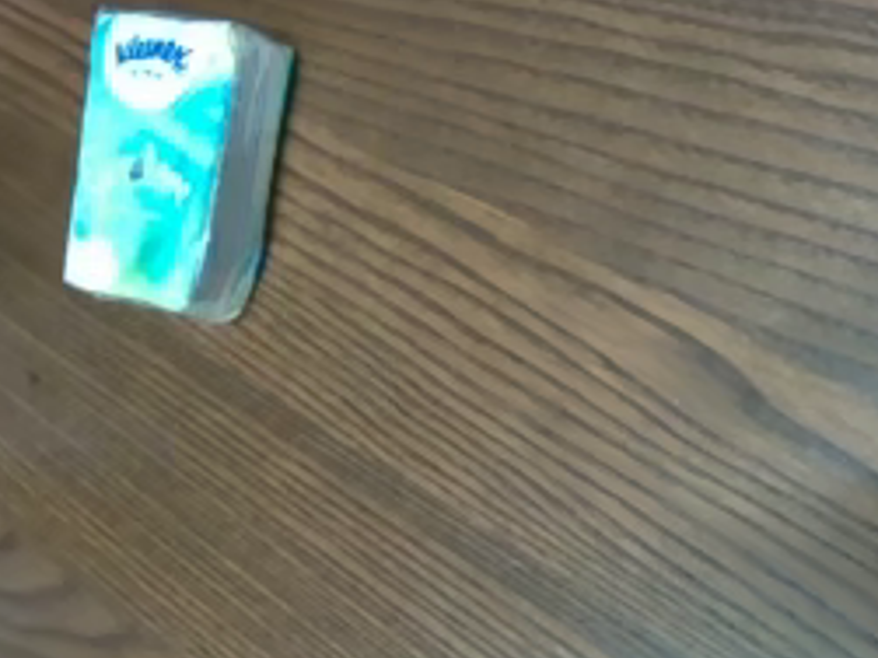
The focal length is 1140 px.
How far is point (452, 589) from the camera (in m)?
0.29
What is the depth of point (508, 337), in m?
0.28
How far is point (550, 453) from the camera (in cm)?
27.6
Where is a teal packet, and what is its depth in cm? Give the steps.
Pixel: (187, 75)
Endpoints: (159, 307), (195, 19)
Size in pixels = √((195 − 159)² + (307 − 19)²) = 290 px
Real size ≈ 7.4 cm
Distance from the camera = focal length × real size / size in pixels = 1140 × 7.4 / 290 = 29.1 cm
